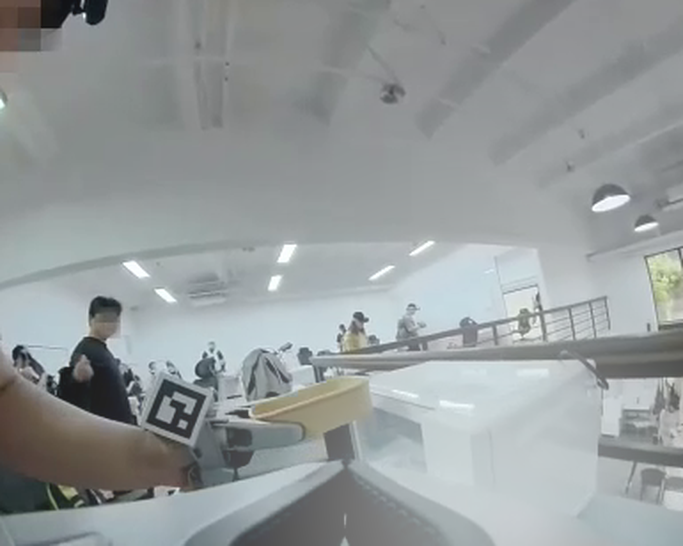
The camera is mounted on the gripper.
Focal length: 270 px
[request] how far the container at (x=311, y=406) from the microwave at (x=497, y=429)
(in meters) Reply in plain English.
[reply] ~0.2 metres
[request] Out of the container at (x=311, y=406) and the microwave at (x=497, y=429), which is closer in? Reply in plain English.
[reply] It's the microwave.
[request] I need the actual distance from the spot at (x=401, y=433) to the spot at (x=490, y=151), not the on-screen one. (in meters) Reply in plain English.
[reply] The distance is about 4.8 metres.
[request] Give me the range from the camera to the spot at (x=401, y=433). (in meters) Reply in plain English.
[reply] 0.6 metres or so.
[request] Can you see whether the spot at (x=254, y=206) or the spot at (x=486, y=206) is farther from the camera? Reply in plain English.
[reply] The spot at (x=486, y=206) is further away.
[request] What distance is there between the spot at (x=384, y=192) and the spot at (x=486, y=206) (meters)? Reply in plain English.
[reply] About 1.9 metres.
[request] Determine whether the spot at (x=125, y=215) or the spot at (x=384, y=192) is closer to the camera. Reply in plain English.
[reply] The spot at (x=125, y=215) is nearer.
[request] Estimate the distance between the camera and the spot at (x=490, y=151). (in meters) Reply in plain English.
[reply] 4.0 metres from the camera.
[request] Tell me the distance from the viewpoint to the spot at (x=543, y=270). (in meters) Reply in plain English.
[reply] The camera is 4.4 metres from the spot at (x=543, y=270).
